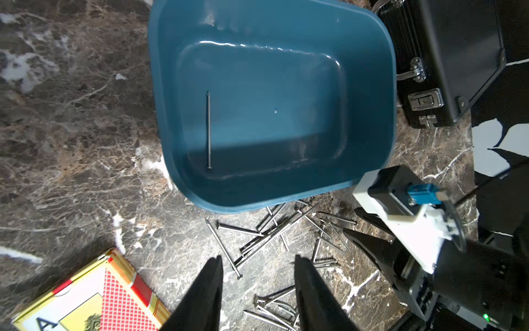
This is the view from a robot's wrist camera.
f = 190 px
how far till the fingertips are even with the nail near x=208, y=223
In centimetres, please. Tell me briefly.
About 8.8 centimeters along the axis.
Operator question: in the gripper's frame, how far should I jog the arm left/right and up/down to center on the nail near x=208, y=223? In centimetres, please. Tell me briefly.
It's 5.6 centimeters left and 5.9 centimeters down.
